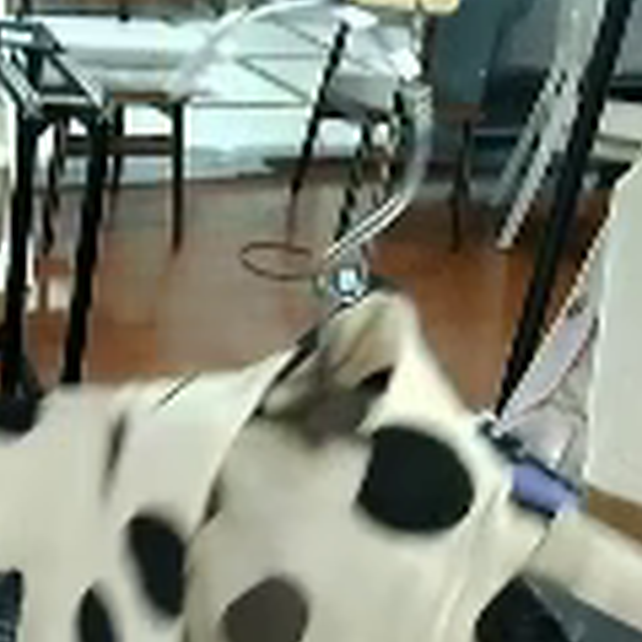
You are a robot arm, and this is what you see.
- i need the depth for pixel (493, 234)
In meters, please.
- Depth: 4.134 meters.
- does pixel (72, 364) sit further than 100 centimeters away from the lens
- yes
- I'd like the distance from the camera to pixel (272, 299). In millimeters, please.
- 3353 millimeters or so.
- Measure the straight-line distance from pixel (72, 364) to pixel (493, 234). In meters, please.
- About 2.079 meters.
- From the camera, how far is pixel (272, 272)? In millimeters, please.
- 3516 millimeters.
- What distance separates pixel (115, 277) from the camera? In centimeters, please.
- About 330.5 centimeters.
